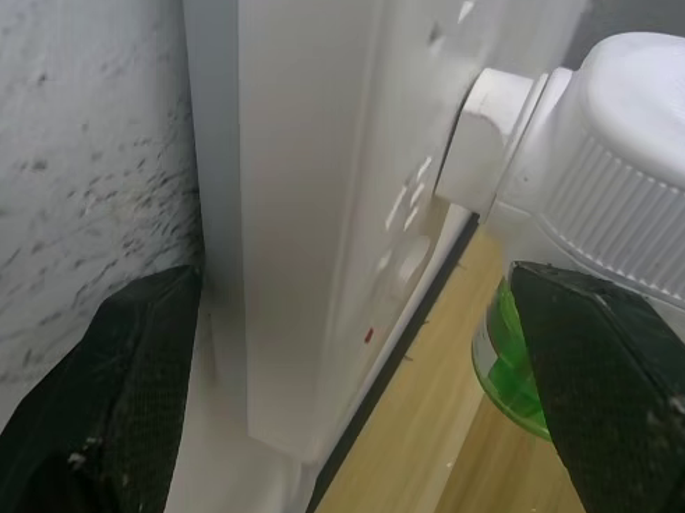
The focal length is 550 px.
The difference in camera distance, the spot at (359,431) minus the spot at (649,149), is 222 mm.
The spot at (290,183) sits 80 mm from the camera.
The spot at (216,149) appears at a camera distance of 82 mm.
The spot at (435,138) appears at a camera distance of 103 mm.
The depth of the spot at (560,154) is 95 mm.
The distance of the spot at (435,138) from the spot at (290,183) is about 36 mm.
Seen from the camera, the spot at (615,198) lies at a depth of 87 mm.
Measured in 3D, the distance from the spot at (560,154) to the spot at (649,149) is 16 mm.
